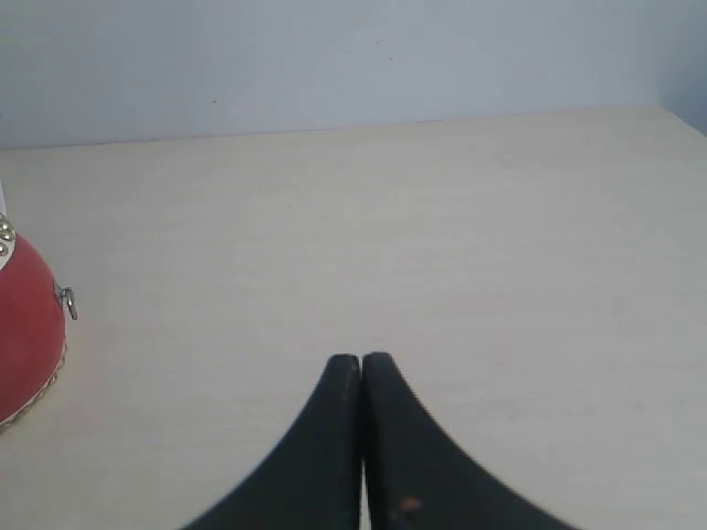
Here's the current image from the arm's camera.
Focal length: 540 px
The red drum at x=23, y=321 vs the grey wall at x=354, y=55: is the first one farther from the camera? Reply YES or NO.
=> NO
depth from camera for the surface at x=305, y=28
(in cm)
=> 58.6 centimetres
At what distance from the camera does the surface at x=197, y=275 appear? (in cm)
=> 43.4 centimetres
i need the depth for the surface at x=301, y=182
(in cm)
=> 54.9 centimetres
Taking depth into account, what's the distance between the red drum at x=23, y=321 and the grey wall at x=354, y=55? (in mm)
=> 437 millimetres
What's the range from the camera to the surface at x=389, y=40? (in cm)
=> 59.8 centimetres
